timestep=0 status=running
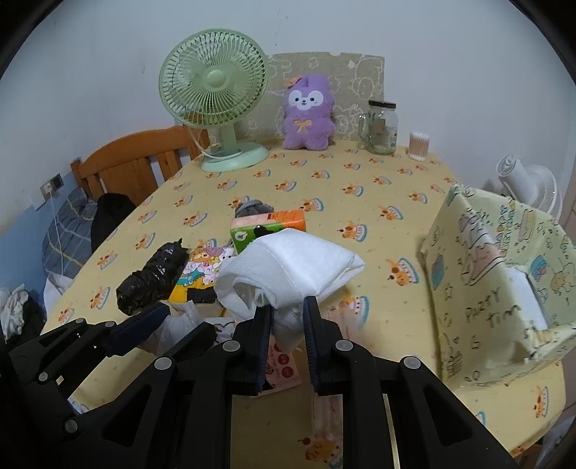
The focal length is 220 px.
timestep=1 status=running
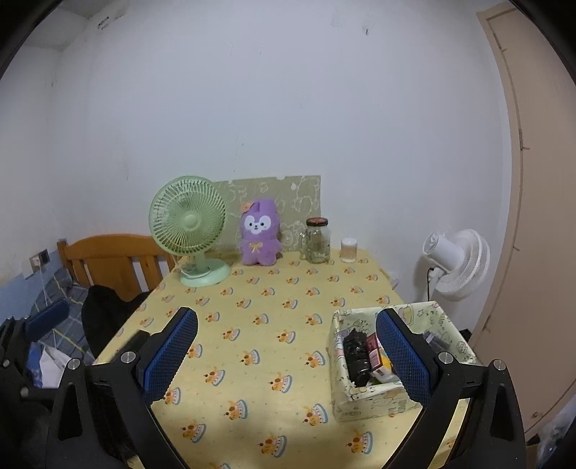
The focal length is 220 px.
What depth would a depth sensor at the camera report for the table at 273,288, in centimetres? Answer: 60.3
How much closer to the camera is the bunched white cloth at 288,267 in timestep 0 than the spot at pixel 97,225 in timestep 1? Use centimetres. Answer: 66.7
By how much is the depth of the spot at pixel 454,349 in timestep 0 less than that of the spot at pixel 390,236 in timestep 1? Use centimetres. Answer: 70.1
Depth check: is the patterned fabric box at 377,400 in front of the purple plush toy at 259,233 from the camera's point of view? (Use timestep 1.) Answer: yes
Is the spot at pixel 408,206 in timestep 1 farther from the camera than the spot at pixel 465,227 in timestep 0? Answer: yes
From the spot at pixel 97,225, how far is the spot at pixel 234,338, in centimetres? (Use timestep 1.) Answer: 95.6
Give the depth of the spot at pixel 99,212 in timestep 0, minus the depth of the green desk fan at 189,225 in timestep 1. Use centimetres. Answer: 8.6
